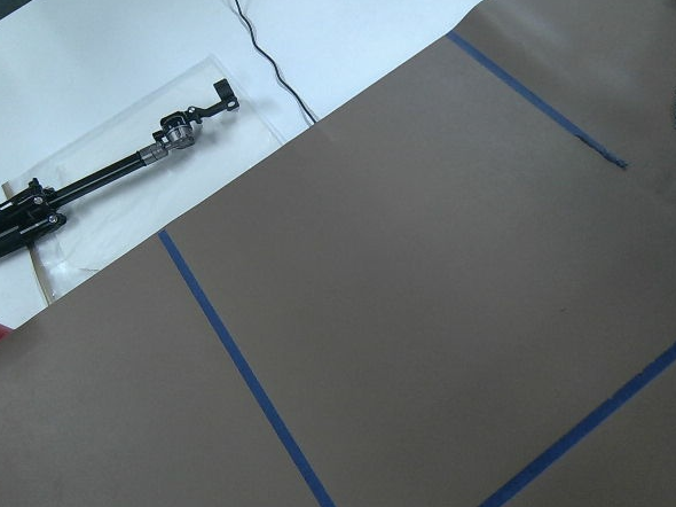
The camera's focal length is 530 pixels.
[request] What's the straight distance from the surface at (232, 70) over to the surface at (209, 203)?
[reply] 31.7 centimetres
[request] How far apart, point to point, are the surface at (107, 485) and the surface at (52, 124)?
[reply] 59.1 centimetres
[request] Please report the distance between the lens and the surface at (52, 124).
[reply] 82.7 centimetres
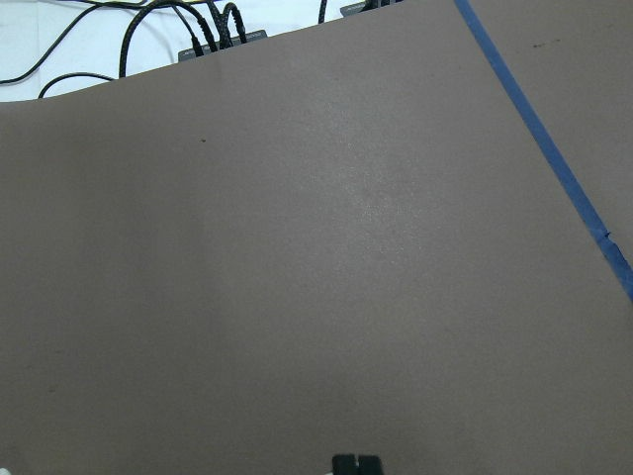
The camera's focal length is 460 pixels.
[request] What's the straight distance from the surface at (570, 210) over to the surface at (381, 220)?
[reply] 11.5 centimetres
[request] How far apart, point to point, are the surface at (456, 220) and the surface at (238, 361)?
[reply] 15.4 centimetres
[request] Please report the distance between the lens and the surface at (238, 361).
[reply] 25.4 centimetres
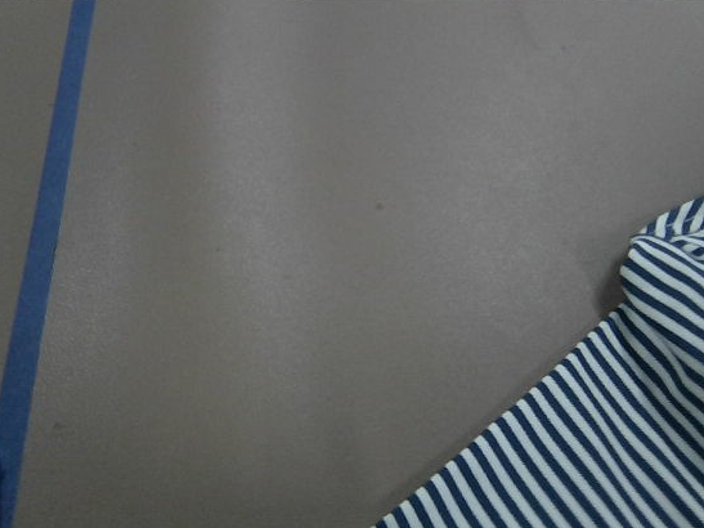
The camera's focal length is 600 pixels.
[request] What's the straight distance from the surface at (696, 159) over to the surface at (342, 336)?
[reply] 17.1 centimetres
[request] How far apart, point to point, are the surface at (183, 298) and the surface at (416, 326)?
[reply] 8.1 centimetres
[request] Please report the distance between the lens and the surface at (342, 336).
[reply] 20.4 centimetres
